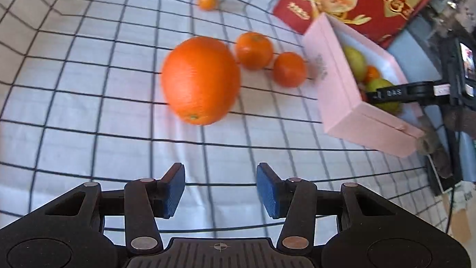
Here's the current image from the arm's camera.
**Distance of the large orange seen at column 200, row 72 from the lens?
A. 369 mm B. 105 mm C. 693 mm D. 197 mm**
D.

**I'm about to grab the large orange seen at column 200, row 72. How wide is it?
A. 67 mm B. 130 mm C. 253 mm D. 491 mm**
A.

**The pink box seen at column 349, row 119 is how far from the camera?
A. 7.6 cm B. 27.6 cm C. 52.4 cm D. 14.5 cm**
B.

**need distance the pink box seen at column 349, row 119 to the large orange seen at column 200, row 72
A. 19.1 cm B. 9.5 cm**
A.

